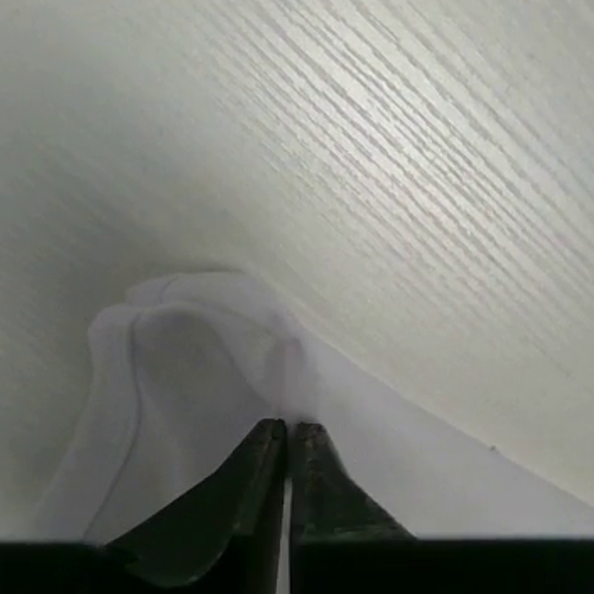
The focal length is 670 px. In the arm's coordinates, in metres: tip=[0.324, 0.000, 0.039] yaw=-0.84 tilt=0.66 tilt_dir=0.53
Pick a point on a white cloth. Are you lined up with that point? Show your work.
White cloth: at (201, 356)
Going straight down, the gripper lands at: (280, 404)
Offset right in the picture: about -0.021 m
Offset up in the picture: about 0.013 m
Picture right, in the arm's axes = (cos(yaw), sin(yaw)) = (cos(-0.84), sin(-0.84)) = (0.667, -0.745)
Picture up, in the arm's axes = (-sin(yaw), cos(yaw)) = (0.745, 0.667)
Move = offset right * picture right + offset up * picture up = -0.021 * (0.667, -0.745) + 0.013 * (0.745, 0.667) = (-0.004, 0.024) m
New position = tip + move = (0.324, 0.000) + (-0.004, 0.024) = (0.320, 0.024) m
Length of the move = sqrt((-0.004)^2 + 0.024^2) = 0.024 m
Lined up (within 0.02 m)? 0.024 >= 0.02, so no
